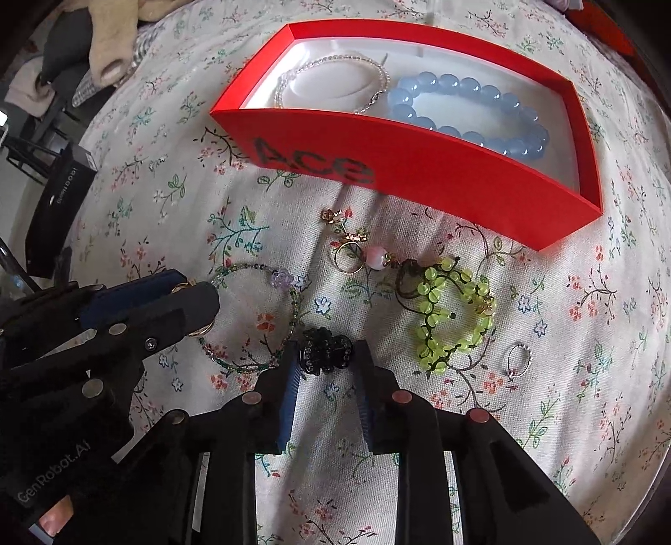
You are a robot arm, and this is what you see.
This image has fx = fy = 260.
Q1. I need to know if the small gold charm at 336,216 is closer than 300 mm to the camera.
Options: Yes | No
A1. Yes

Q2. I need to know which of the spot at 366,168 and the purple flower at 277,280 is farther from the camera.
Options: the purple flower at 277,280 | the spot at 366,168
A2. the purple flower at 277,280

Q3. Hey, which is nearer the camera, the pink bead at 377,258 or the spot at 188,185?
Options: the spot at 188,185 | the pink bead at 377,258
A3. the pink bead at 377,258

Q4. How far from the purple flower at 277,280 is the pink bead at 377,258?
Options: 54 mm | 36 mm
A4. 54 mm

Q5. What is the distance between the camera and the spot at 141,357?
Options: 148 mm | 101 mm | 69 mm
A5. 69 mm

